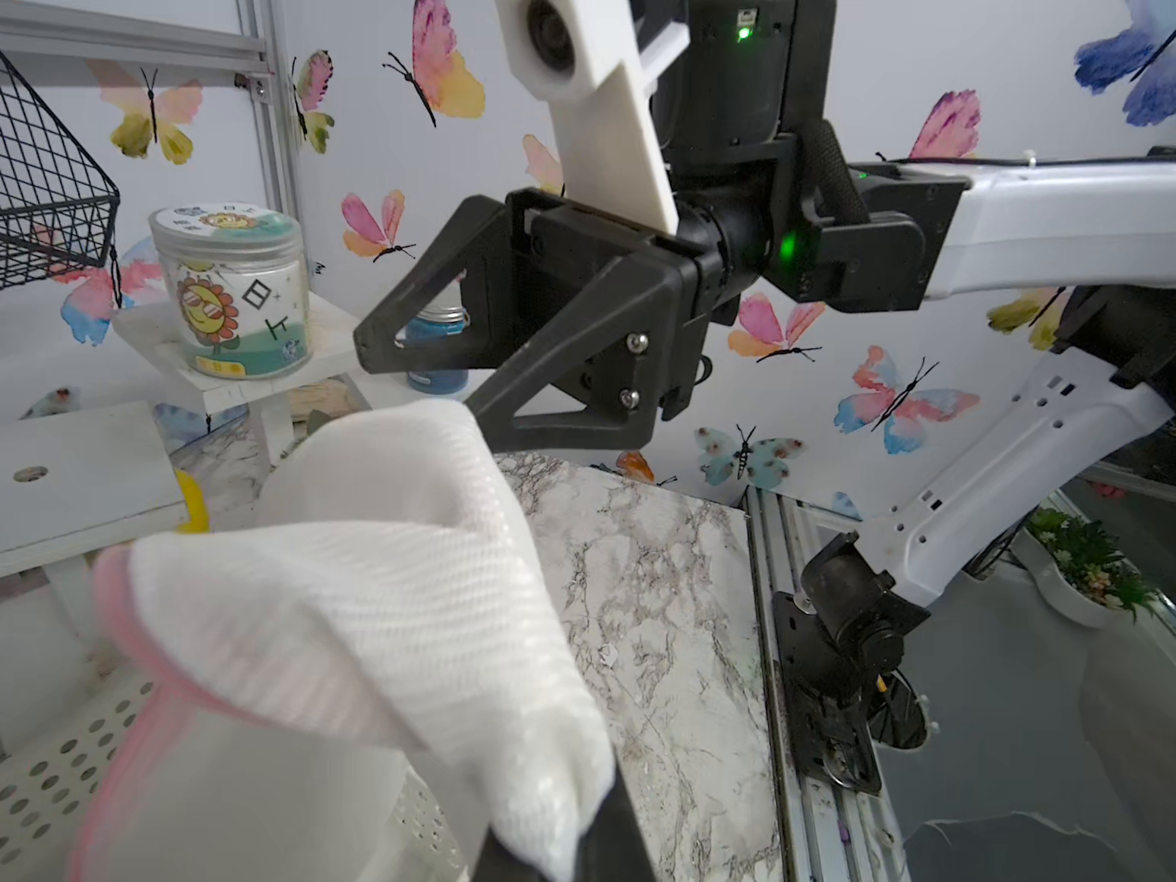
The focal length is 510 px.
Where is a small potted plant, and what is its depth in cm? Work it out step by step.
Location: (1087, 580)
Opposite edges: (1044, 596), (1114, 541)
Size in the image = sqrt((1114 - 1044)^2 + (596 - 541)^2) = 89 px
Physical size: about 11.3 cm
Distance = focal length * physical size / size in the image = 510 * 11.3 / 89 = 64.8 cm
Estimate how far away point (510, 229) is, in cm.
19.0
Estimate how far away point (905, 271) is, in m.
0.22
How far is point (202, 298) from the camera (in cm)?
31.5
